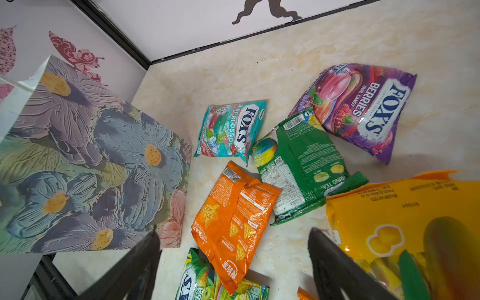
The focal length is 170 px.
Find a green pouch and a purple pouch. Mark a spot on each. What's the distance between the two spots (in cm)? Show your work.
Green pouch: at (299, 166), depth ≈ 24.6 cm
Purple pouch: at (364, 109), depth ≈ 24.6 cm
Gap across the image ≈ 12.4 cm
Depth gap = 24.6 − 24.6 = 0.0 cm
Straight-line distance = √(gap across the image² + depth gap²) = √(12.4² + 0.0²) = 12.4 cm
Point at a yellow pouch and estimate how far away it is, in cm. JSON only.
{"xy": [402, 212], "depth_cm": 16.8}
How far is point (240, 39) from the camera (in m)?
0.53
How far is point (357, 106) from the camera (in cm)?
24.9
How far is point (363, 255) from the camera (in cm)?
16.3
